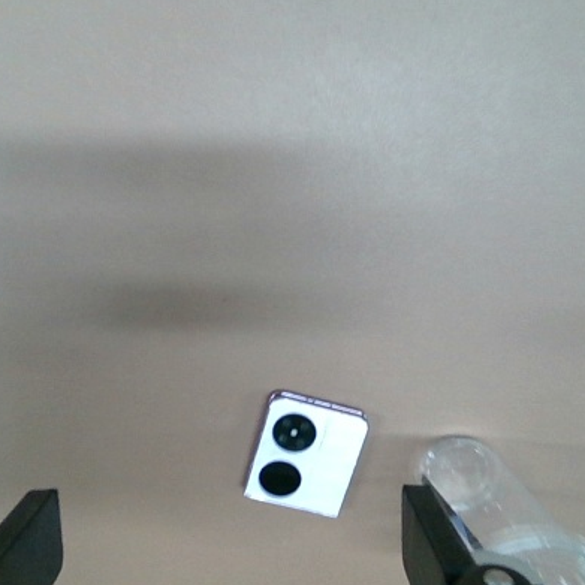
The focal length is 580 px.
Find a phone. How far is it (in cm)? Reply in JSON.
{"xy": [307, 455], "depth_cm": 43.0}
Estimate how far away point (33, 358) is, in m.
0.423
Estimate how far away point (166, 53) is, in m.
0.365
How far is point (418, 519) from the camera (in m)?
0.130
